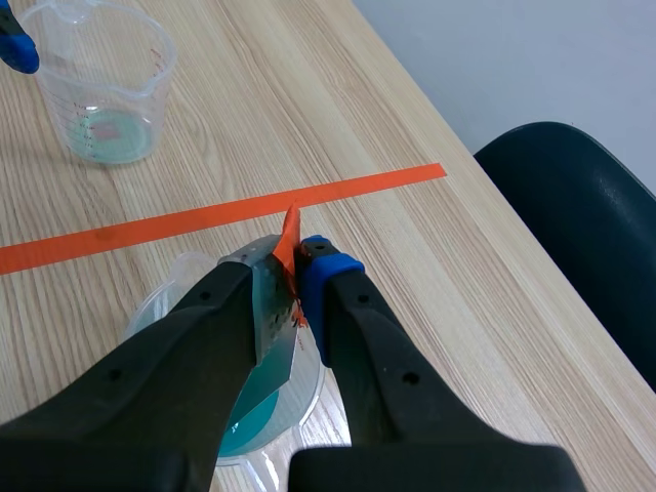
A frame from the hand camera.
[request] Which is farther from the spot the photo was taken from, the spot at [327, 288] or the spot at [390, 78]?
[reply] the spot at [390, 78]
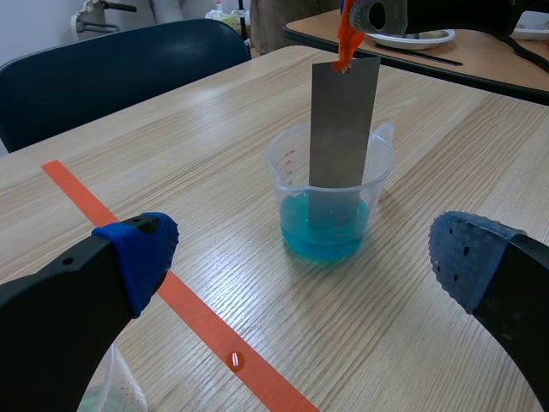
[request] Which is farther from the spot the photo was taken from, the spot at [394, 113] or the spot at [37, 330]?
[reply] the spot at [394, 113]
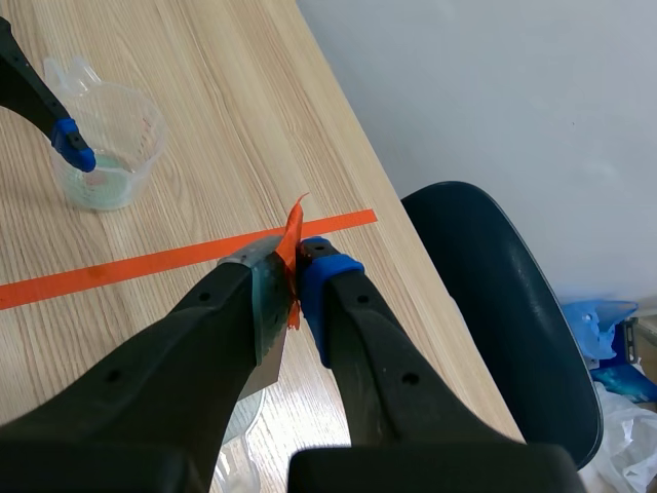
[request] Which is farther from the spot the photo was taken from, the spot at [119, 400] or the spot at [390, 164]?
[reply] the spot at [390, 164]
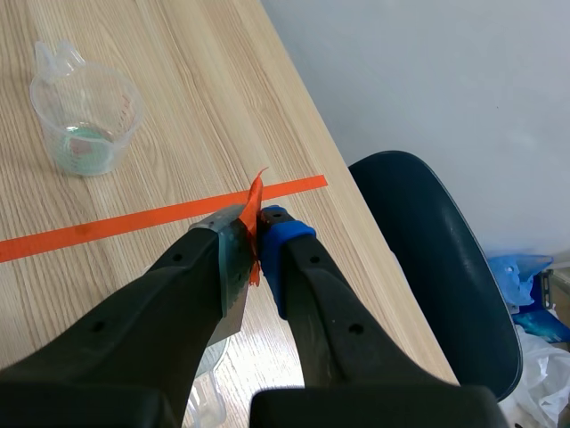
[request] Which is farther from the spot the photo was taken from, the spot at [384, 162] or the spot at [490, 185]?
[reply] the spot at [490, 185]
